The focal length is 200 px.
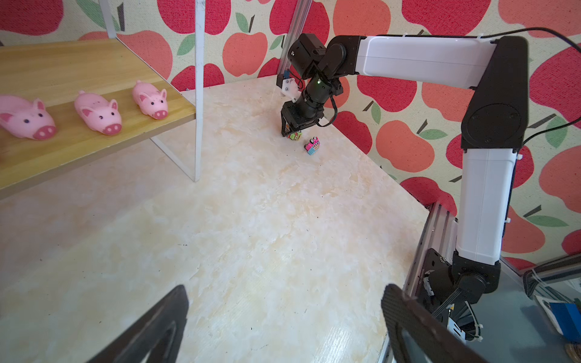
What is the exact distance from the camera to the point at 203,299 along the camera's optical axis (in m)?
0.307

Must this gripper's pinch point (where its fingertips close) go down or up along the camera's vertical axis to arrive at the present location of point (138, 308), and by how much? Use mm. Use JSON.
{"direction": "down", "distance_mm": 117}

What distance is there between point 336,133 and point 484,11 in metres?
0.422

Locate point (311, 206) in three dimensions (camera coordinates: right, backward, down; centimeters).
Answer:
(5.9, -48.3, 6.5)

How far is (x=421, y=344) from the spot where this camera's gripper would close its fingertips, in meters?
0.053

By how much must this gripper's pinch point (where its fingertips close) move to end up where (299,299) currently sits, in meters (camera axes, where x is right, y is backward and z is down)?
(0.024, -0.261, 0.149)

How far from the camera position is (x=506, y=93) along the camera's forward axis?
10.15 inches

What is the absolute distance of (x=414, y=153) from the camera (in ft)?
2.170

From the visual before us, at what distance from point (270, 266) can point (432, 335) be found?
0.331 metres

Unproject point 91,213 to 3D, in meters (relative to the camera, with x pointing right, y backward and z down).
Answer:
(-0.308, -0.321, 0.054)

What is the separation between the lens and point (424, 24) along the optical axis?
525 millimetres

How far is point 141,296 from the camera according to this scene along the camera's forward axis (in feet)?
0.934

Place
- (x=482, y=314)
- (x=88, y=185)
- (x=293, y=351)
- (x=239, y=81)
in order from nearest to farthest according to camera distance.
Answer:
(x=293, y=351) → (x=88, y=185) → (x=482, y=314) → (x=239, y=81)

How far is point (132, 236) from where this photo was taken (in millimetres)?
323

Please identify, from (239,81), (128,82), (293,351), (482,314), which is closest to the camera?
(128,82)

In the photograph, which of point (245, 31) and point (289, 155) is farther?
point (245, 31)

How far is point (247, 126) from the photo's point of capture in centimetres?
57.0

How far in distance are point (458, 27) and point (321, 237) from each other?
0.573 m

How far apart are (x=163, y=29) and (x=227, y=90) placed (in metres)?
0.207

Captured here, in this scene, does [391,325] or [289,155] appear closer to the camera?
[391,325]

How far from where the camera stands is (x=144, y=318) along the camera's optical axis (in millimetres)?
71

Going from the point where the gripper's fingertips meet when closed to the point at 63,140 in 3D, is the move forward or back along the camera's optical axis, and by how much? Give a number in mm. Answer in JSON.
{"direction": "forward", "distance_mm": 113}

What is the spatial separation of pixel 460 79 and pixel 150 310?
1.354ft

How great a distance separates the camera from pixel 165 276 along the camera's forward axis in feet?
1.011

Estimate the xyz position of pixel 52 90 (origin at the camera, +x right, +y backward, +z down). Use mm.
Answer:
(-272, -236, -94)

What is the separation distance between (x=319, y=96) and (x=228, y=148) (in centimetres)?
24.2

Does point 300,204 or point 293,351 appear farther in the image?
point 300,204
